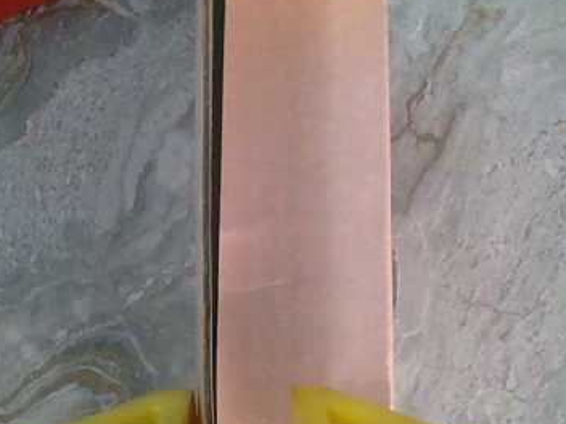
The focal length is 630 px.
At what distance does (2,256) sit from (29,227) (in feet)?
0.05

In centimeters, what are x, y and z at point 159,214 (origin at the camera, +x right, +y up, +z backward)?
(-4.9, -0.1, -24.6)

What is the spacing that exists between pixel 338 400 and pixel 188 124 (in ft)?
0.59

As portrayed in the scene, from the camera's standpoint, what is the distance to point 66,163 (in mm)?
250

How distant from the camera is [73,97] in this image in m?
0.25

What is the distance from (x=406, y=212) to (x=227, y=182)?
14.6 cm

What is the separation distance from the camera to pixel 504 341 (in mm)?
234

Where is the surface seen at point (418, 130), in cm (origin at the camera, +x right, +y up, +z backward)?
(5.1, 3.1, -24.1)

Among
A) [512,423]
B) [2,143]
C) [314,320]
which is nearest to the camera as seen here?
[314,320]

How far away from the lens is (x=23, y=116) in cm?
25.3

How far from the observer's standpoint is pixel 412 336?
0.775ft

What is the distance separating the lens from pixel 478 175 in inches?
9.39

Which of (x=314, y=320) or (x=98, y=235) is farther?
(x=98, y=235)

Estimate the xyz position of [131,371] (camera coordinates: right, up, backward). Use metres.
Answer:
(-0.059, -0.062, -0.243)

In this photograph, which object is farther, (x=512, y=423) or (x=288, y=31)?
(x=512, y=423)

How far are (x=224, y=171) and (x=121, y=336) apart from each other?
6.29 inches

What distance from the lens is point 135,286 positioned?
0.24 m

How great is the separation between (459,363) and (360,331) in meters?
0.14

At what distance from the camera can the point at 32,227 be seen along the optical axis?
0.819 feet

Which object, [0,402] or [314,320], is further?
[0,402]

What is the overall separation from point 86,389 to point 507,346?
0.16m

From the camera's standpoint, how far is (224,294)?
10.3 cm

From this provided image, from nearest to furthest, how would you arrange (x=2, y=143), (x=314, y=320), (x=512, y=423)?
(x=314, y=320), (x=512, y=423), (x=2, y=143)
